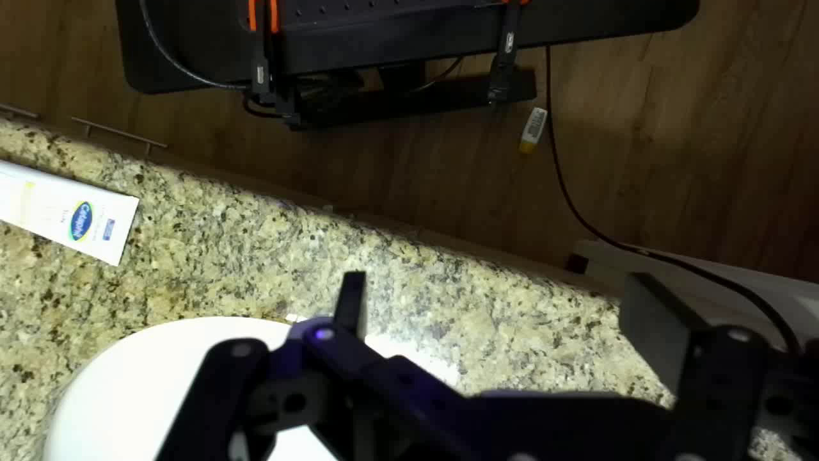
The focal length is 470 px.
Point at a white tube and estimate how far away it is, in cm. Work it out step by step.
Position in the image: (75, 213)
Edges: (53, 240), (69, 180)
Span in pixels = √((69 − 53)² + (240 − 180)²) = 62 px
Physical span ≈ 5.5 cm
Distance from the camera = focal length × physical span ÷ span in pixels = 470 × 5.5 ÷ 62 = 41.7 cm
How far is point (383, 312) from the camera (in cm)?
39.0
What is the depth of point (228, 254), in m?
0.40
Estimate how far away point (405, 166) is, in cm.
117.9
